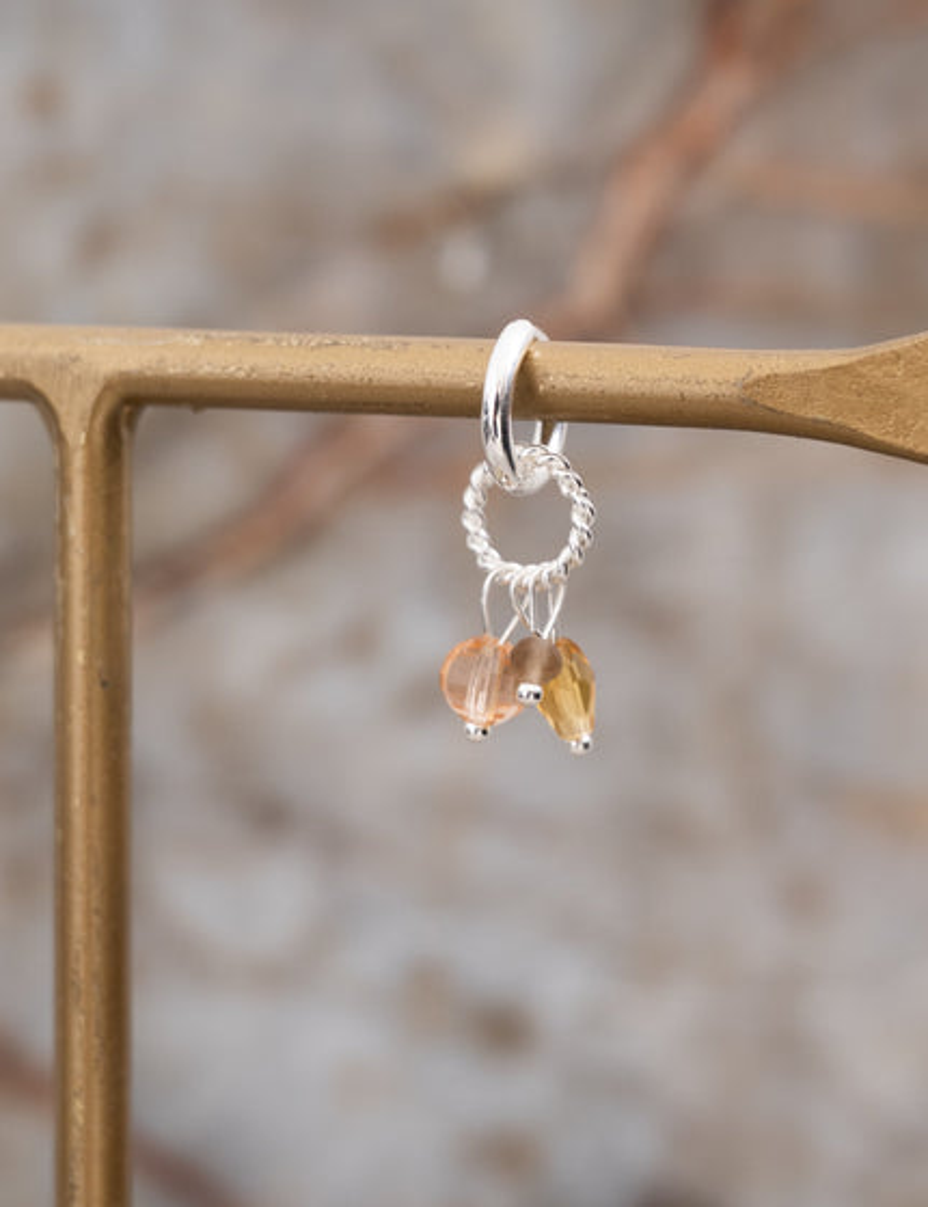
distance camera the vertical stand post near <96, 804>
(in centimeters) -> 15.7 cm
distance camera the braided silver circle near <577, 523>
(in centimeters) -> 15.7 cm
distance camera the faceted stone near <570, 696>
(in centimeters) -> 16.5 cm
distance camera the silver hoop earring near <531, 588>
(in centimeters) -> 15.9 cm
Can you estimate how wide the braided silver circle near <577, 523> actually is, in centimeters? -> 0.9 cm
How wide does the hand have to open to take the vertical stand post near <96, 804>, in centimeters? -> 0.5 cm
